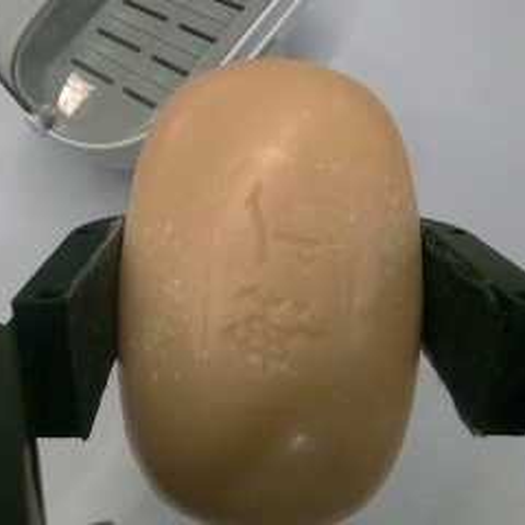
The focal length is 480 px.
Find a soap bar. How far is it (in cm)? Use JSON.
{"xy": [272, 283], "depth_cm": 8.1}
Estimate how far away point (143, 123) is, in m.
0.16
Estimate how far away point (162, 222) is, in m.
0.09
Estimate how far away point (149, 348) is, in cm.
8.6
